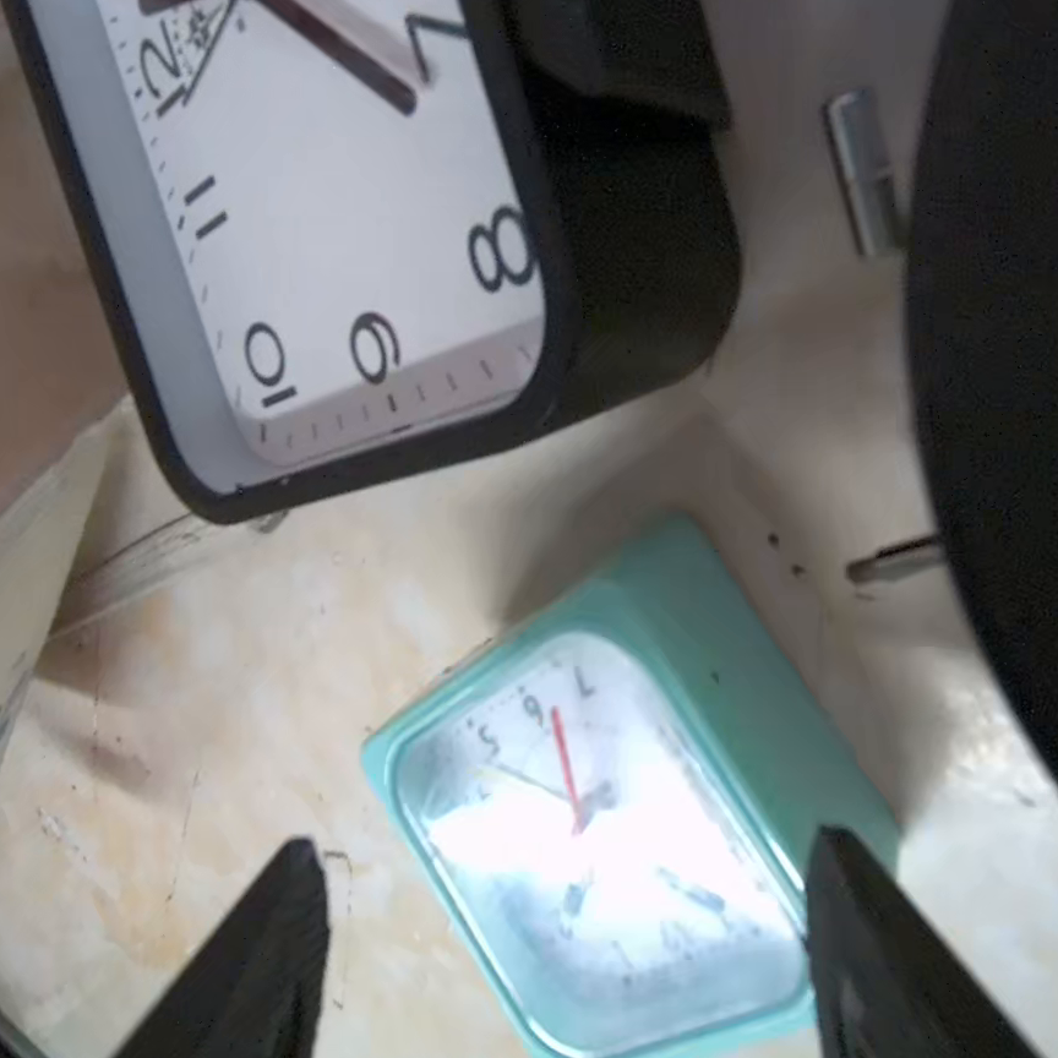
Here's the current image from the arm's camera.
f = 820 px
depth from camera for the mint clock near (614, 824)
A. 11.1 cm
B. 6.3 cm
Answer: A
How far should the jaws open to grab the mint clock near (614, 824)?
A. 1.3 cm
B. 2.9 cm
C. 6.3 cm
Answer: C
